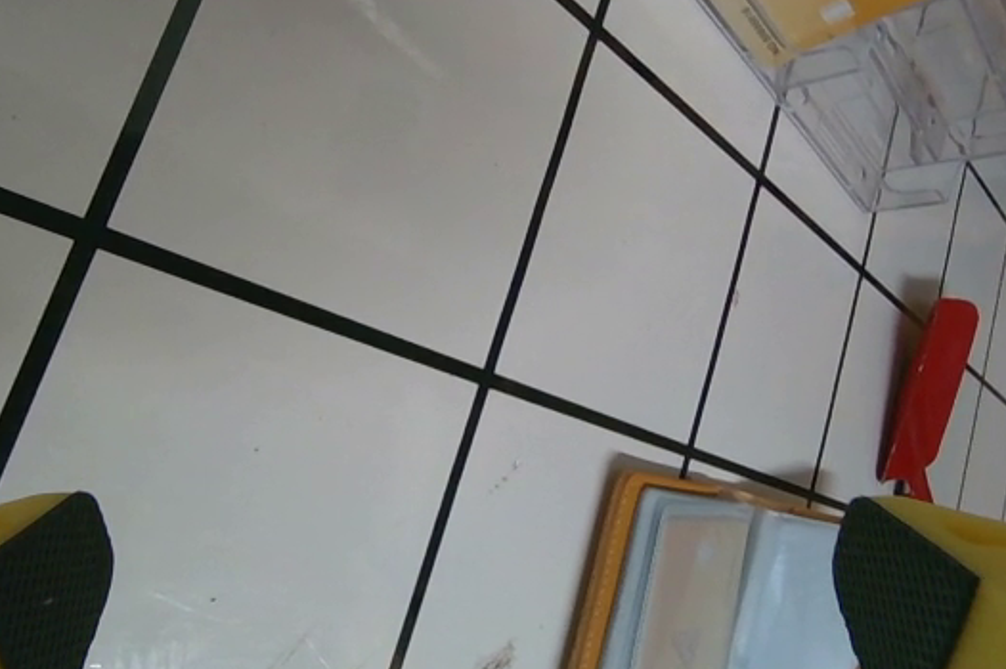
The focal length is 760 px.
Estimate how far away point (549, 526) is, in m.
0.210
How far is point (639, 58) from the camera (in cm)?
22.1
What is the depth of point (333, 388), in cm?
16.2
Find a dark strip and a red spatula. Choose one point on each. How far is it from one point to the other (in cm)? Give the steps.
Dark strip: at (20, 398), depth: about 12.3 cm
Red spatula: at (934, 379), depth: about 36.5 cm
Difference in the image plane: about 30.5 cm
Depth difference = 36.5 - 12.3 = 24.2 cm
Total distance = sqrt(difference in the image plane^2 + depth difference^2) = sqrt(30.5^2 + 24.2^2) = 38.9 cm
